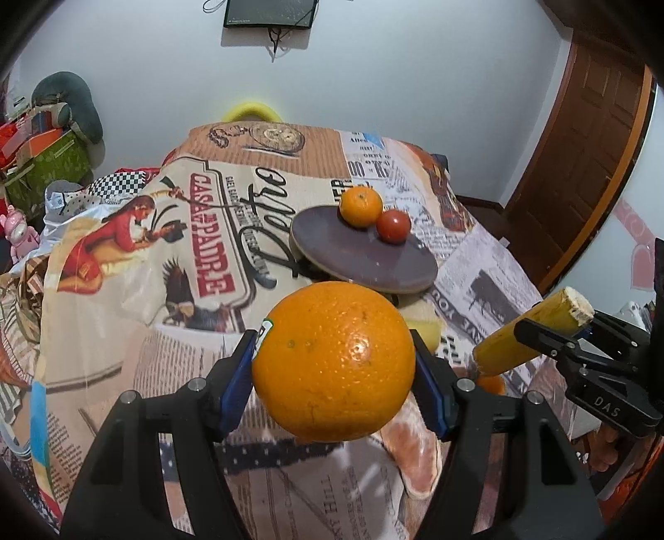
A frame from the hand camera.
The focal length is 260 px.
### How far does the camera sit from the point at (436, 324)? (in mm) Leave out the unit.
239

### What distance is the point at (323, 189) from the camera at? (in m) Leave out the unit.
0.443

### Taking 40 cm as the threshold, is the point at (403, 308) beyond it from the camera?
no

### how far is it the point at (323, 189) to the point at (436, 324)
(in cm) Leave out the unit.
30.8

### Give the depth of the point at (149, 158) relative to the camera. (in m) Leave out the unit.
1.028

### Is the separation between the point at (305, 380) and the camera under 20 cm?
yes

